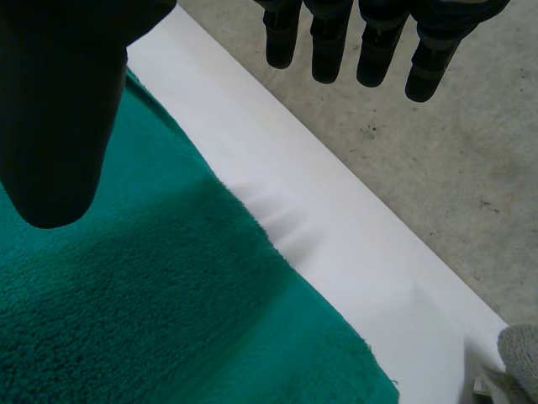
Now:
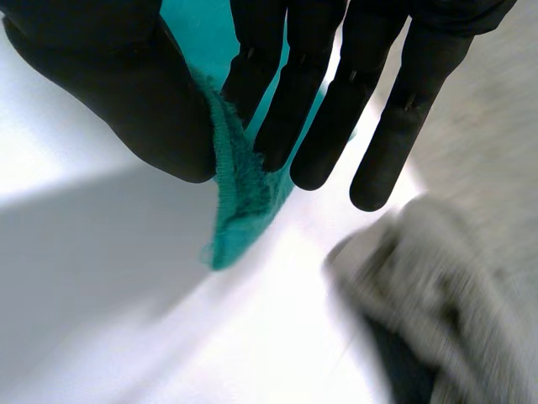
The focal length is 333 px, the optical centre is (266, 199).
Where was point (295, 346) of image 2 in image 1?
out of view
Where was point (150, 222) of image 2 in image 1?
out of view
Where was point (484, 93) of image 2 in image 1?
[492, 182]
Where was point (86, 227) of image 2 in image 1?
out of view
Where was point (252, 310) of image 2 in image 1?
out of view
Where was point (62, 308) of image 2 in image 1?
out of view
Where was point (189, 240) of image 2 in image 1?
out of view
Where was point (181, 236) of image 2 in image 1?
out of view
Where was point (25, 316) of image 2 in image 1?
out of view
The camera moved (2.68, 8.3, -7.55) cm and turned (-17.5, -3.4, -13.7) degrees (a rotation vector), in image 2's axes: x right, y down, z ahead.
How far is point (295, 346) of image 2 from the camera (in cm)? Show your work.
Match in image 1: out of view, so can't triangulate
Depth ~ 24.6 cm
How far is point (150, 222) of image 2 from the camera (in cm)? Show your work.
Match in image 1: out of view, so can't triangulate
Depth ~ 20.2 cm
